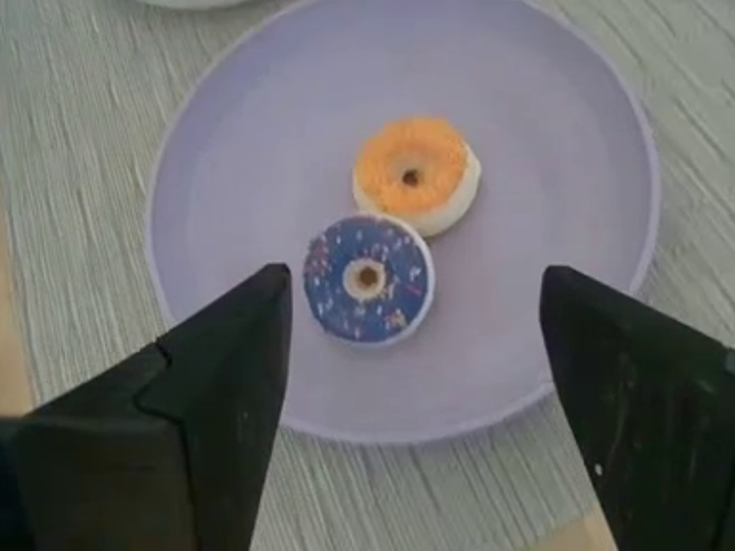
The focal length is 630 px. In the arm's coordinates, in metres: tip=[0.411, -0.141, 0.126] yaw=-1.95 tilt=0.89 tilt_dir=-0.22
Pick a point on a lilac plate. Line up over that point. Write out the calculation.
Lilac plate: pixel (546, 111)
Going straight down, the gripper lands at: (449, 424)
Offset right in the image ~ 0.049 m
Offset up in the image ~ 0.125 m
Image right, in the arm's axes = (cos(yaw), sin(yaw)) = (cos(-1.95), sin(-1.95)) = (-0.370, -0.929)
Image up, in the arm's axes = (-sin(yaw), cos(yaw)) = (0.929, -0.370)
Move = offset right * image right + offset up * image up = 0.049 * (-0.370, -0.929) + 0.125 * (0.929, -0.370) = (0.098, -0.092) m
Target = tip + move = (0.411, -0.141) + (0.098, -0.092) = (0.509, -0.233) m
Distance to move = sqrt(0.098**2 + (-0.092)**2) = 0.134 m
Already lined up (within 0.02 m)? 0.134 >= 0.02, so no
